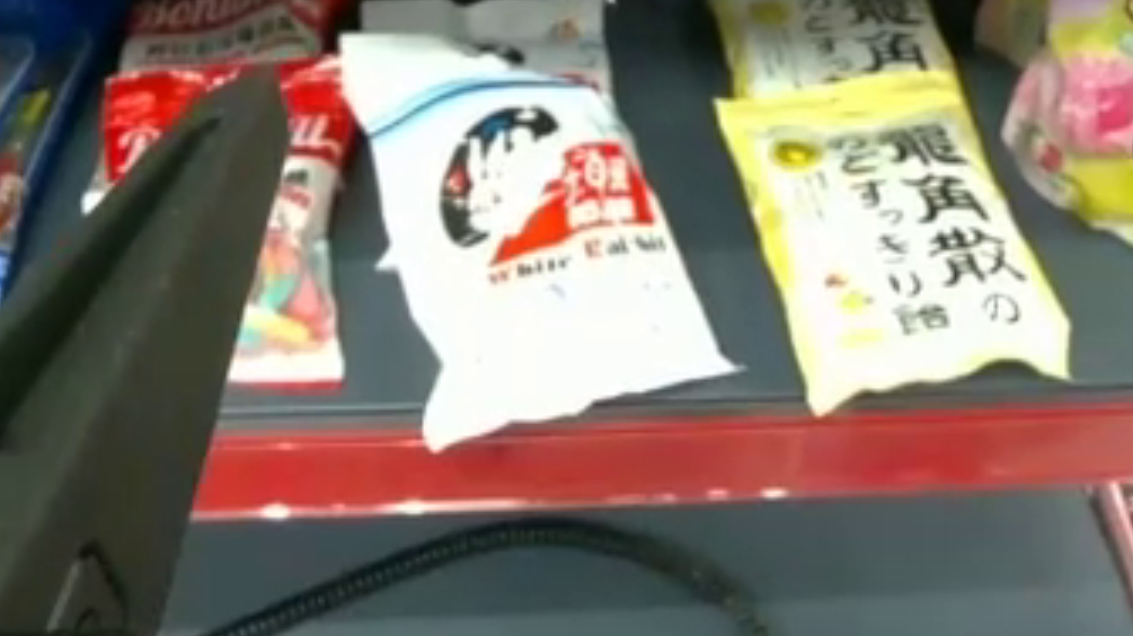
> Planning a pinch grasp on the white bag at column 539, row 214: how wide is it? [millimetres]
Approximately 117 mm.
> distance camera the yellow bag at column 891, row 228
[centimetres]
Approximately 50.7 cm.
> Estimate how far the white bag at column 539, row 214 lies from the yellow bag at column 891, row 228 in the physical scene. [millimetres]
Approximately 161 mm.
